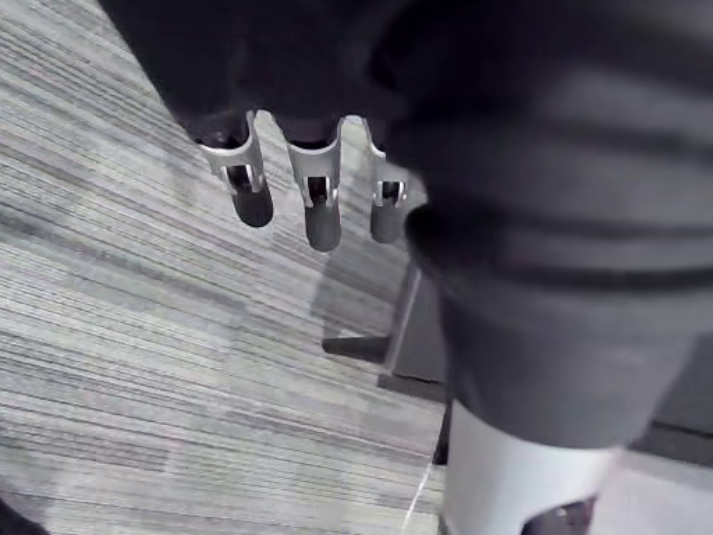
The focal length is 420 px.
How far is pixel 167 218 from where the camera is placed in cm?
56.6

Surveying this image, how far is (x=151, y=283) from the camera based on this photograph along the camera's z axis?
55.7 centimetres

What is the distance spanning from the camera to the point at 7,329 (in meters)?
0.483

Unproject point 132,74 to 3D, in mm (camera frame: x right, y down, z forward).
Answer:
(-280, -241, 553)

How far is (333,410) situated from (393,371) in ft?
0.892

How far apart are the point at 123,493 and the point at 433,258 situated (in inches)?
24.98

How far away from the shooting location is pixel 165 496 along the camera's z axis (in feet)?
1.824

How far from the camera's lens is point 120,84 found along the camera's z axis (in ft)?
1.787

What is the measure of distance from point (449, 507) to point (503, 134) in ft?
0.254

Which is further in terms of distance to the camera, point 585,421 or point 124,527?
point 124,527

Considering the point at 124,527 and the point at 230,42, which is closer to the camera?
the point at 230,42

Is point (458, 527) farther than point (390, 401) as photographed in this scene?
No

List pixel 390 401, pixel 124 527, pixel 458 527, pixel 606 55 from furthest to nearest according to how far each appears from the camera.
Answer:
1. pixel 390 401
2. pixel 124 527
3. pixel 458 527
4. pixel 606 55

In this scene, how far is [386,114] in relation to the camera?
7.1cm

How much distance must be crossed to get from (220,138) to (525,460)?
12.0cm

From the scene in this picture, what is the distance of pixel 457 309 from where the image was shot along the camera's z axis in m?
0.065

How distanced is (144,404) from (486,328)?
0.595m

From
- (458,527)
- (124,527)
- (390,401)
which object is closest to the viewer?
(458,527)

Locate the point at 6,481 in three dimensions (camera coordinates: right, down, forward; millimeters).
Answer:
(-401, 245, 477)

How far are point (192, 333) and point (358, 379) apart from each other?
0.277 m

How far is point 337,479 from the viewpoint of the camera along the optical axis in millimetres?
675

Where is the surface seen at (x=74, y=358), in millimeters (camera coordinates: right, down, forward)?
(-341, 112, 515)

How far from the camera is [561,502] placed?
71 millimetres
